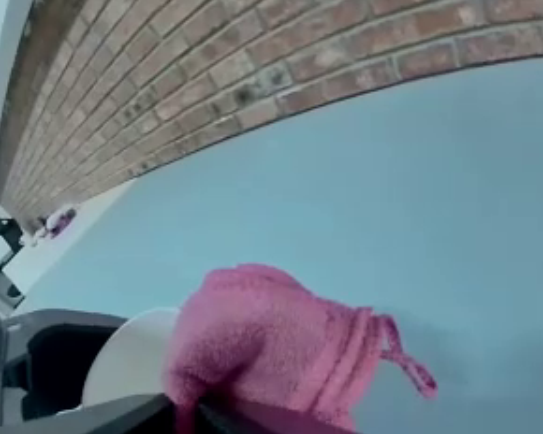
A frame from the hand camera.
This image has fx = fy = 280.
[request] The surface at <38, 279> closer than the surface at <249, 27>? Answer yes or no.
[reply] No
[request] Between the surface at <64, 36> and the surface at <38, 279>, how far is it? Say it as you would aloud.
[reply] Seventy-five centimetres
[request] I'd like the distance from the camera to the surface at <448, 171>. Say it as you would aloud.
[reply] Twenty-nine centimetres
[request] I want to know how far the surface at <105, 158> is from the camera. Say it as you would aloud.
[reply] Ninety-six centimetres
